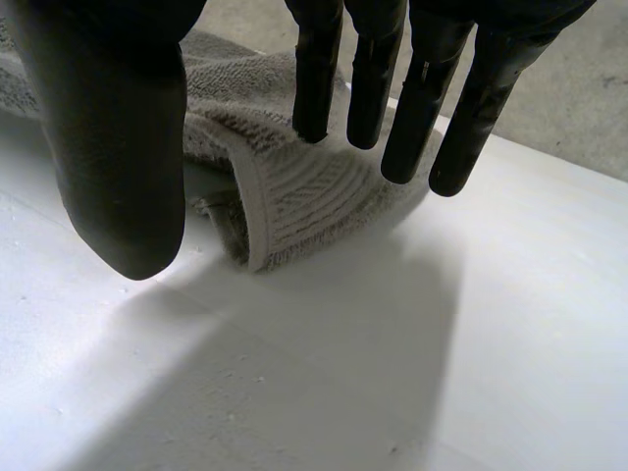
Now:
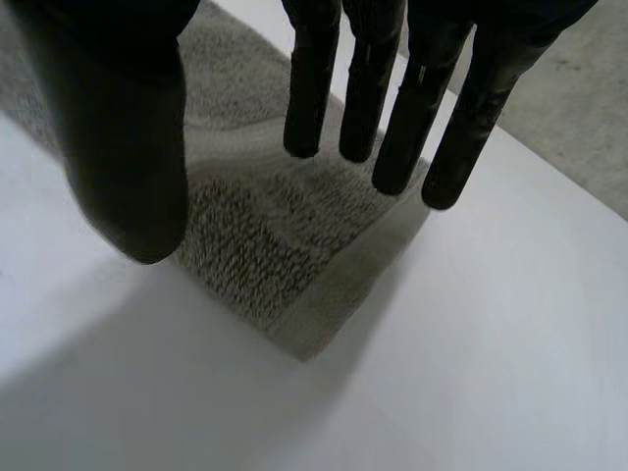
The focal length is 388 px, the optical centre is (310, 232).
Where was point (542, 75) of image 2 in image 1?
[589, 96]
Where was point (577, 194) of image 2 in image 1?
out of view
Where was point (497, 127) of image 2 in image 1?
[555, 158]
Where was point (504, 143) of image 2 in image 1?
[572, 173]
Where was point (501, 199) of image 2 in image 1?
[605, 234]
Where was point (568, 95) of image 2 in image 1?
[626, 109]
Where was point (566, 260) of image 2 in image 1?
out of view
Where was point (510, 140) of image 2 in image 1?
[575, 168]
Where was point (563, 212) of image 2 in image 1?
out of view
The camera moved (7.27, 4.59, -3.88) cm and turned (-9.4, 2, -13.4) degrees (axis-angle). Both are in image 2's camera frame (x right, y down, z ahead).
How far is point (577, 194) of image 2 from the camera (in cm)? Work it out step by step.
Same point in image 1: out of view, so can't triangulate
Estimated depth ~ 54.0 cm
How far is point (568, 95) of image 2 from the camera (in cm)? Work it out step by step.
Same point in image 1: (626, 109)
Lens distortion: small
With the camera's turn undone = (626, 109) rotated by (9.4, -2, 13.4) degrees = (647, 119)
Shift in x = 647 - 568 = 79 px
Pixels from centre = 647 - 310 = 337 px
Depth = (focal length * move right - pixels from centre * move ahead) / shift = (388 * 7.27 - 337 * (-3.88)) / 79 = (2820.76 - (-1307.56)) / 79 = 4128.32 / 79 = 52.3 cm
